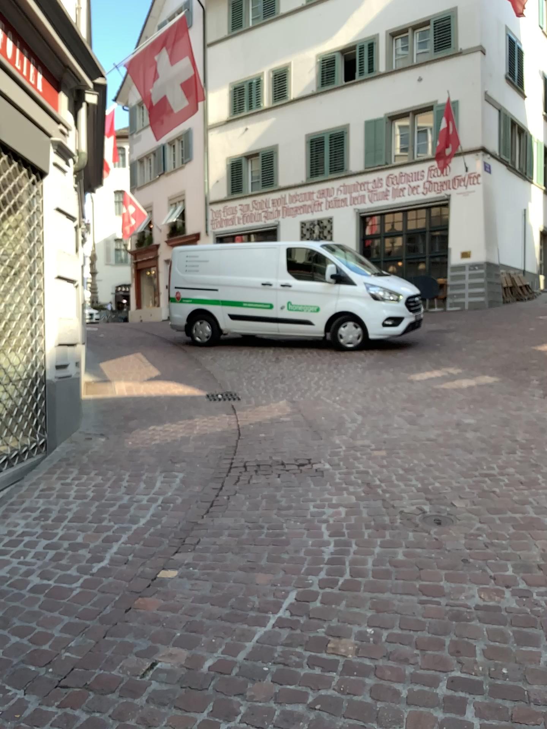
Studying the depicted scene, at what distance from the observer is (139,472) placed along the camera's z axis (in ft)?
13.9

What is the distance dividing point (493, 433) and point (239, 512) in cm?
233

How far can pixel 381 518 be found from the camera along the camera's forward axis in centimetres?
332

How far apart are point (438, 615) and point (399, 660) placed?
0.33m

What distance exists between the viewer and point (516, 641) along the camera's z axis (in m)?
2.18

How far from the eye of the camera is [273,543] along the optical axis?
309 cm

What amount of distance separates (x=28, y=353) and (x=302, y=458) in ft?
7.11

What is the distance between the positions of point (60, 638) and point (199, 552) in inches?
31.6

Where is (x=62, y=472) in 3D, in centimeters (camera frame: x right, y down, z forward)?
(-146, 76, 420)

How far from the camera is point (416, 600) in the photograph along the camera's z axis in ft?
8.14

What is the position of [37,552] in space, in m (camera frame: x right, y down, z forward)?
(-1.20, 0.96, 3.10)

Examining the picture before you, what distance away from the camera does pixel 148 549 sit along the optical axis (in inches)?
122

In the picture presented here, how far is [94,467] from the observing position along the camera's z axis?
4.34 meters

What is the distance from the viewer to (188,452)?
4.70 meters

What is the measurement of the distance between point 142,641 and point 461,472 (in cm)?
238

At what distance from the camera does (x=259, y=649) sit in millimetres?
2246

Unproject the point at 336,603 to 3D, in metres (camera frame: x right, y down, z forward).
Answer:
(0.25, 0.99, 2.51)
